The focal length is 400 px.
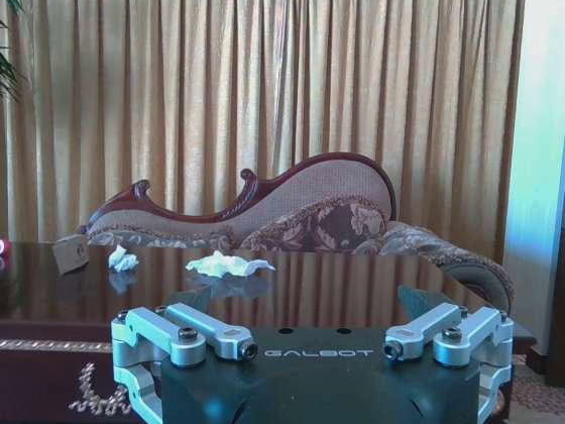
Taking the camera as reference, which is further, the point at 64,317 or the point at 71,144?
the point at 71,144

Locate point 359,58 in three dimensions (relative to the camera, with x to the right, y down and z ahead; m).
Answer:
(0.519, -1.033, 2.608)

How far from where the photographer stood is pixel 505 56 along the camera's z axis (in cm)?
258.3

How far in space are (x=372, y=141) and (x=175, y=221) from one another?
1.408m

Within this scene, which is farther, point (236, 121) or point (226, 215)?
point (236, 121)

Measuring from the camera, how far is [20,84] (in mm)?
2538

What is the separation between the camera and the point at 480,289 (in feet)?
4.257

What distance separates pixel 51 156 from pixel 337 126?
1917 mm

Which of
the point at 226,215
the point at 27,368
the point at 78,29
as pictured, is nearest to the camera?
the point at 27,368

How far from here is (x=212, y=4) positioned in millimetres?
2513

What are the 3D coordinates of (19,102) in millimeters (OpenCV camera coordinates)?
(-1718, -717, 2560)

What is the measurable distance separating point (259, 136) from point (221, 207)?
539 mm

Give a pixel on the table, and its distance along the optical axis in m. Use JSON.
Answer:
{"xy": [28, 306], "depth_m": 0.591}

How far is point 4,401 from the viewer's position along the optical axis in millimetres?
560

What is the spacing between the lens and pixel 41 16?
8.164ft

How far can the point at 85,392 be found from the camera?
0.558 metres

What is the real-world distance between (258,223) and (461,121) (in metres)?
1.611

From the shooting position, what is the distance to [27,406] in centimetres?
56.2
